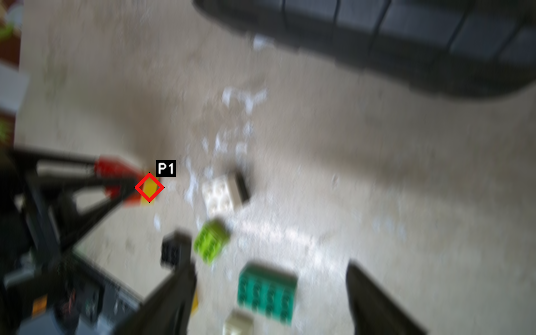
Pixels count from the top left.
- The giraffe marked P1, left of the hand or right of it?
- Left
